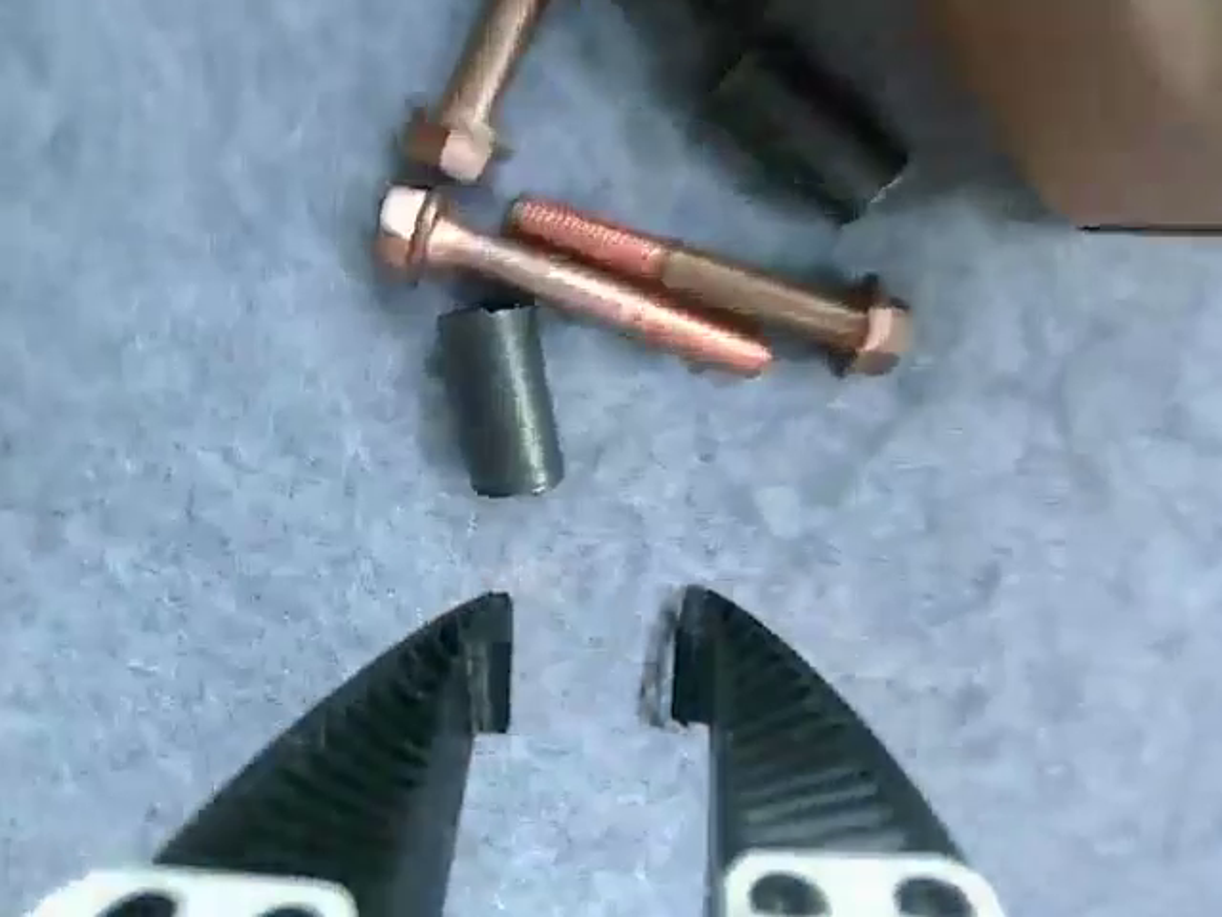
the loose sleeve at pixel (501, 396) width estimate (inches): 0.7
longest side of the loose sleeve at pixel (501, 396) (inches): 1.5
